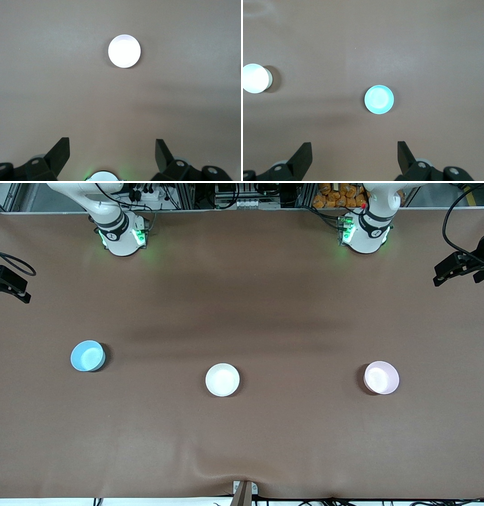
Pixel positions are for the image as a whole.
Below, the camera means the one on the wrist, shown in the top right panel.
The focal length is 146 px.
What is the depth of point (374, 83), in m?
0.634
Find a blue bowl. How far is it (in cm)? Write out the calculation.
Location: (378, 99)
Endpoints: (364, 99), (394, 99)
Size in pixels = 394 - 364 = 30 px
Physical size ≈ 12.5 cm
Depth = focal length × physical size / size in pixels = 146 × 12.5 / 30 = 60.8 cm
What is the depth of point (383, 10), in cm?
60.2
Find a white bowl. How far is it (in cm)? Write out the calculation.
Location: (255, 78)
Endpoints: (257, 64), (257, 93)
Size in pixels = 93 - 64 = 29 px
Physical size ≈ 11.8 cm
Depth = focal length × physical size / size in pixels = 146 × 11.8 / 29 = 59.4 cm
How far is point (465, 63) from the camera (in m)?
0.621
